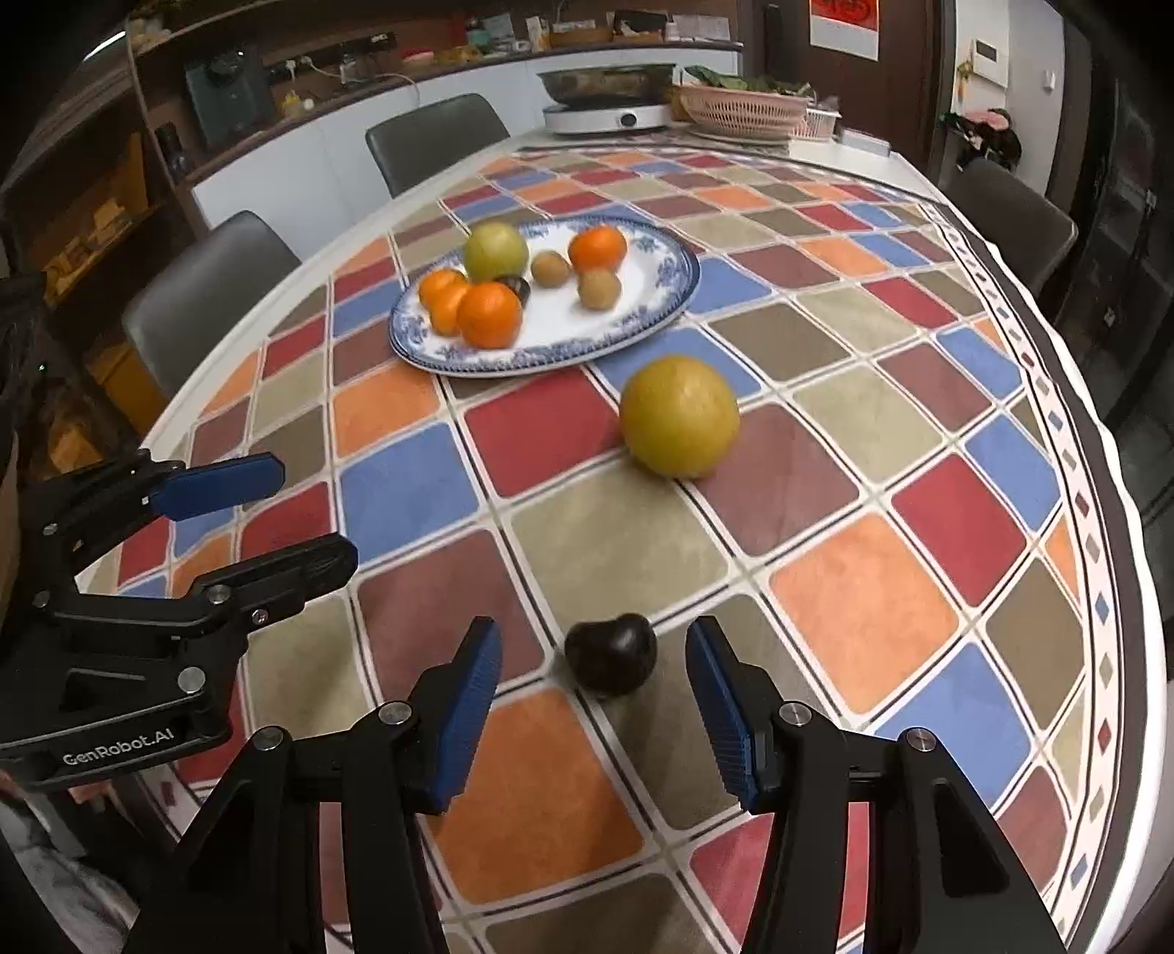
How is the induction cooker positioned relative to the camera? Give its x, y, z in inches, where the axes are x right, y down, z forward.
[0.4, -26.1, 22.4]
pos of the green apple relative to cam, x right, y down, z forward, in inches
[-2.7, -7.0, 10.9]
